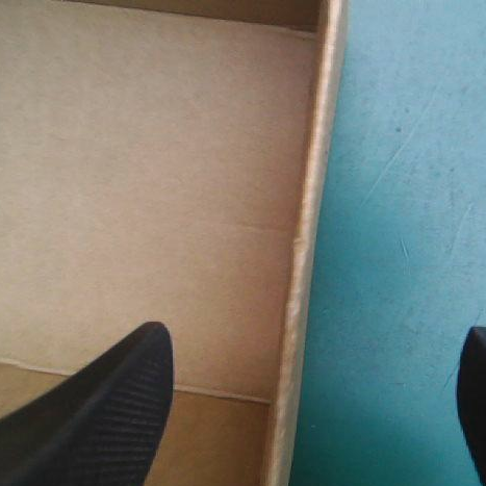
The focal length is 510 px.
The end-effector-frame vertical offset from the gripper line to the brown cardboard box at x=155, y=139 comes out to 2.5 cm up.
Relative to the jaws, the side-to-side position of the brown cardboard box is 7.4 cm to the left.
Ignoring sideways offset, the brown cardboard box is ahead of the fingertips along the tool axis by 13.8 cm.
